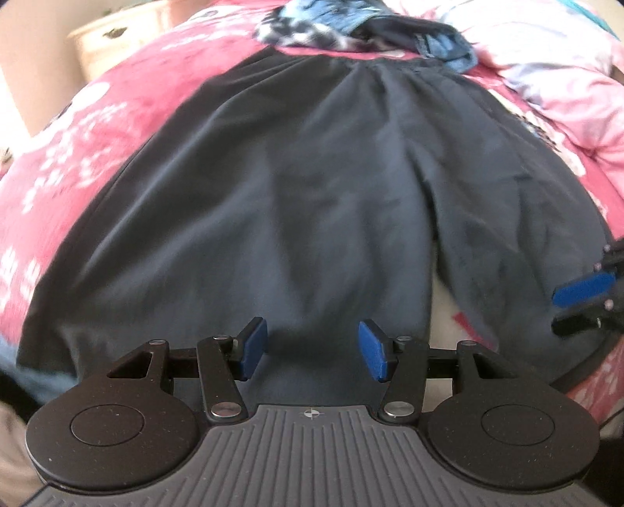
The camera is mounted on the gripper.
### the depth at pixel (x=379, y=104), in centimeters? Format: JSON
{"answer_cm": 29.6}

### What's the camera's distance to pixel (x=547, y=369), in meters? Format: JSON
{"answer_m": 0.157}

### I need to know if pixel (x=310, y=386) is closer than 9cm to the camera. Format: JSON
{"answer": false}

